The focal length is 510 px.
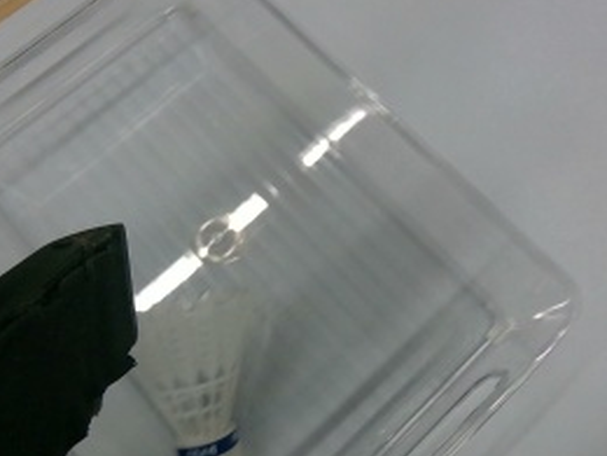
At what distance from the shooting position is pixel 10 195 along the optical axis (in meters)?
0.272

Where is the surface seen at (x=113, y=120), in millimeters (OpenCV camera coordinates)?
(-102, -58, 279)

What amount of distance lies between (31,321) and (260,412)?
7.26 inches

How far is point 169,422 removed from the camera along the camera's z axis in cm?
23.5

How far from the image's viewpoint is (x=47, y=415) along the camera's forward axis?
68mm

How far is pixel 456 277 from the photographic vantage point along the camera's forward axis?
9.57 inches

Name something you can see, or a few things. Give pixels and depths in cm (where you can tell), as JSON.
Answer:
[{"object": "clear plastic tray", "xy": [496, 298]}, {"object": "white shuttlecock", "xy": [204, 398], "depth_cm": 23.5}]

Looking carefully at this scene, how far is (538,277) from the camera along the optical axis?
24.0cm

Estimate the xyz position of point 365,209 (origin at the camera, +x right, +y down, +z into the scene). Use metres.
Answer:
(0.032, -0.009, 0.255)

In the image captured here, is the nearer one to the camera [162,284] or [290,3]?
[162,284]

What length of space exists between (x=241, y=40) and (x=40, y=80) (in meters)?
0.113

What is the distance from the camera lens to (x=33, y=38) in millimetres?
296

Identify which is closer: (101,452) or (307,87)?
(101,452)

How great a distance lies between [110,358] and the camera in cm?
8.1

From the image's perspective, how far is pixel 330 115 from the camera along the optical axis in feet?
0.887

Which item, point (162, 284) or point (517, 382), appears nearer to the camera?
point (517, 382)

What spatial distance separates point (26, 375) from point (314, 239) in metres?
0.193

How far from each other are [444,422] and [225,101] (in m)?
0.195
